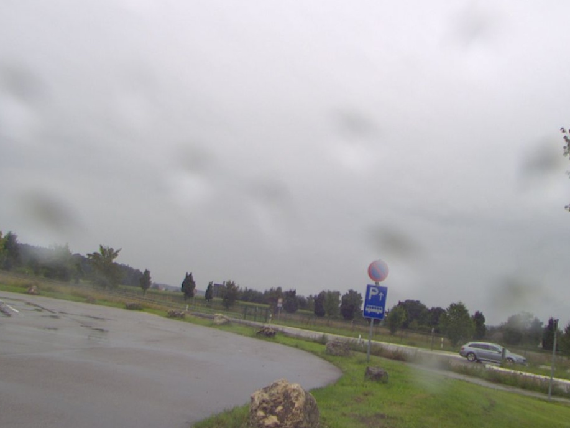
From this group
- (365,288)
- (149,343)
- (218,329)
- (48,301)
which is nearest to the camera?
(149,343)

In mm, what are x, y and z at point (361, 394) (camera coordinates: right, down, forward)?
(1283, 2888, 9960)

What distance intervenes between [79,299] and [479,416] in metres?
37.9

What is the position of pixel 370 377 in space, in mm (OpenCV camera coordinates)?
(1757, 3231, 12232)

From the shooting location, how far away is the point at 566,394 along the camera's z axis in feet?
86.2

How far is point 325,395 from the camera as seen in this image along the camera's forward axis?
9590 millimetres

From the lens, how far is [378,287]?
17112 millimetres

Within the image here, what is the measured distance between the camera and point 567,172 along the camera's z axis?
28.8ft

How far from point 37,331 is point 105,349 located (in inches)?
106

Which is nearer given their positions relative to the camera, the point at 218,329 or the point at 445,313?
the point at 218,329

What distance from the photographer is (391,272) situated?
673 inches

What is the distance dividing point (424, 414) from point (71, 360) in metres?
5.68

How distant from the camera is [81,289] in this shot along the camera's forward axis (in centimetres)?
4608

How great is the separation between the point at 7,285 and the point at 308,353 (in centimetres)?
3596

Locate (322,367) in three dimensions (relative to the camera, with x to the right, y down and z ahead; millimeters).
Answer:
(896, 3475, 14030)

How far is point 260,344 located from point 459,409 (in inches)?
425

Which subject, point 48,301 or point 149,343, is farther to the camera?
point 48,301

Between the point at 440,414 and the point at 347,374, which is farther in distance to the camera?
the point at 347,374

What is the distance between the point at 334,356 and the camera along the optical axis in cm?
1730

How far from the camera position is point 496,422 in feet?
29.4

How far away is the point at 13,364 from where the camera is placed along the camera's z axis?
28.2 ft

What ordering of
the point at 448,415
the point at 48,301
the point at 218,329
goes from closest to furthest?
the point at 448,415 → the point at 218,329 → the point at 48,301

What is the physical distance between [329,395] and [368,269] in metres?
7.95
